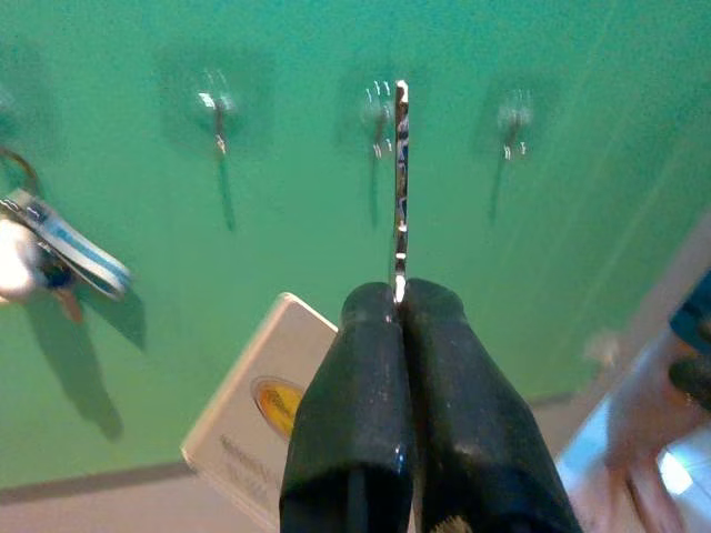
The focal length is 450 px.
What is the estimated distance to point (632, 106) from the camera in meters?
0.300

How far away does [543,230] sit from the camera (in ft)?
1.162

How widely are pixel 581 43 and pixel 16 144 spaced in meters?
0.299

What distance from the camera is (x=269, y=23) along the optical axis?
0.678 ft

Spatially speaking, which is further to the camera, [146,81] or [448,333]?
[146,81]

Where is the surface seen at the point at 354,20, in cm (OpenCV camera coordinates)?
(-0.2, -11.9, 21.7)

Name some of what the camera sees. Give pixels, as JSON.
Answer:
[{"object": "silver key", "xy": [400, 189]}, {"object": "white tag", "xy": [250, 416]}]

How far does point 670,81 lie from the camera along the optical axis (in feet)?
0.969

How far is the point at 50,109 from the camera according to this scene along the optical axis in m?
0.201

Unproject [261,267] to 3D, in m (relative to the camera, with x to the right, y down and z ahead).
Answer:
(-0.063, 0.000, 0.294)

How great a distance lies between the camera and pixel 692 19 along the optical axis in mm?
270

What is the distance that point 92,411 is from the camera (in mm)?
336

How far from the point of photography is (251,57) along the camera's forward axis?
213mm

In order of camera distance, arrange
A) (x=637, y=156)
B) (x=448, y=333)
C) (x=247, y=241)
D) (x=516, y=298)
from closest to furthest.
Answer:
(x=448, y=333)
(x=247, y=241)
(x=637, y=156)
(x=516, y=298)

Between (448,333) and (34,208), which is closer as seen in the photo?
(448,333)

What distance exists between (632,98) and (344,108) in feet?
0.644

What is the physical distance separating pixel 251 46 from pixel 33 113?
0.333 feet

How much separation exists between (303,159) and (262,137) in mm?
26
